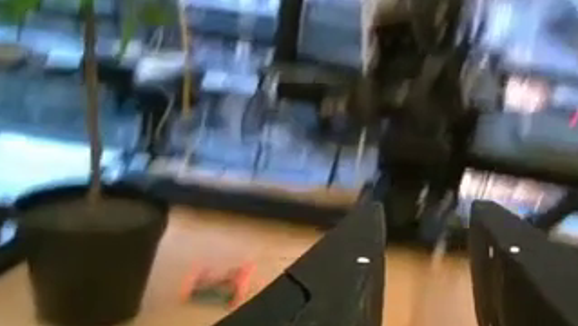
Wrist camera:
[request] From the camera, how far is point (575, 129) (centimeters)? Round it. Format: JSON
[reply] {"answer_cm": 113}
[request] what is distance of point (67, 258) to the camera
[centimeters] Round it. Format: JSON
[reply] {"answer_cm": 48}
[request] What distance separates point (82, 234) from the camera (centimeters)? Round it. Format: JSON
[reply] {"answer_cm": 47}
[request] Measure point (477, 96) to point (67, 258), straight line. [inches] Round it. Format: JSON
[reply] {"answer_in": 15}
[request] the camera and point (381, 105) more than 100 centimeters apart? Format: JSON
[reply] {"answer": false}
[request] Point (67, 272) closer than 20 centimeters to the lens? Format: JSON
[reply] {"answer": false}
